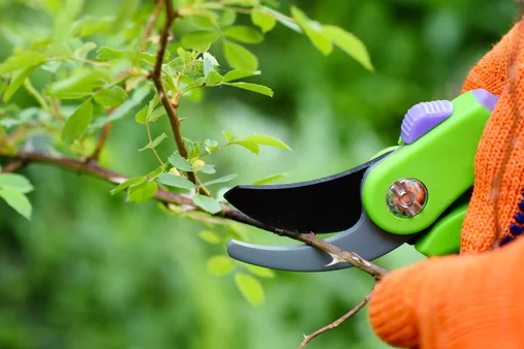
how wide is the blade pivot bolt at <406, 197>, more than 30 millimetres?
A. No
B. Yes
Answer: A
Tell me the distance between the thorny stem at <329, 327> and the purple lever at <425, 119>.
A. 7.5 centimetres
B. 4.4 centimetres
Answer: A
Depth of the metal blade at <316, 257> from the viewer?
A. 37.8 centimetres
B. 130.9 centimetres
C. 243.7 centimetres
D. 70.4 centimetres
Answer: A
